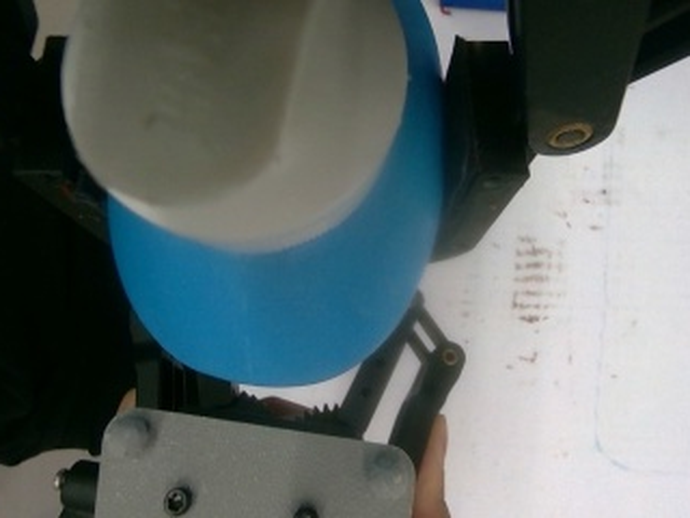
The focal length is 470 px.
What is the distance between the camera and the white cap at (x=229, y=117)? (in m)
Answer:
0.053
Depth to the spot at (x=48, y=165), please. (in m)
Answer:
0.072
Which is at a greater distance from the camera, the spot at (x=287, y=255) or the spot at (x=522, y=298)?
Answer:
spot at (x=522, y=298)
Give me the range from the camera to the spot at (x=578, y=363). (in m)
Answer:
0.388
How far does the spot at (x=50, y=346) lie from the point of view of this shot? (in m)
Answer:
0.423
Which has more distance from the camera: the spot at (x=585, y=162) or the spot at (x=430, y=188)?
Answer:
spot at (x=585, y=162)
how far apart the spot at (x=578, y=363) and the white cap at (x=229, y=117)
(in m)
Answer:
0.408
